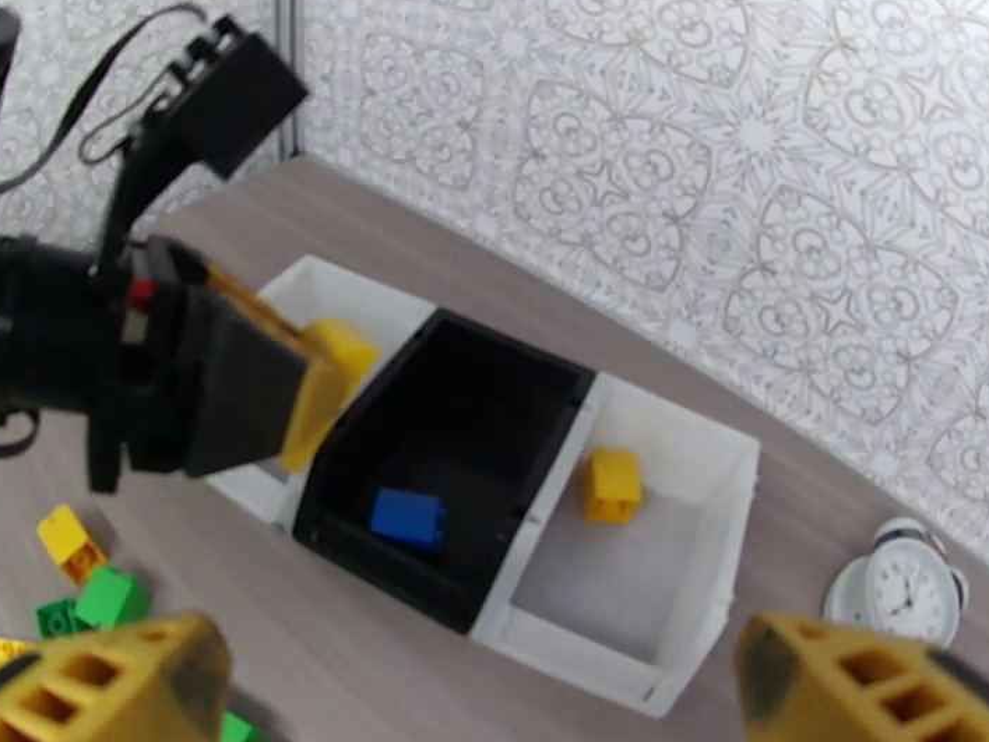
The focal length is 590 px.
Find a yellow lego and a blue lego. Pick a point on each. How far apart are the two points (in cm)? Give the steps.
Yellow lego: pixel (612, 485), depth ~ 37.3 cm
Blue lego: pixel (411, 517), depth ~ 34.1 cm
Difference in the image plane ~ 12.8 cm
Depth difference = 37.3 - 34.1 = 3.2 cm
Total distance = sqrt(difference in the image plane**2 + depth difference**2) = sqrt(12.8**2 + 3.2**2) = 13.2 cm
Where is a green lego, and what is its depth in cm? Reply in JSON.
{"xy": [112, 600], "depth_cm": 26.9}
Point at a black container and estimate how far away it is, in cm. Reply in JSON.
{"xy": [465, 418], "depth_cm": 44.2}
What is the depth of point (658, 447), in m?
0.386
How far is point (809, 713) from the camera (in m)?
0.065
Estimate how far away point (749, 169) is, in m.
0.421
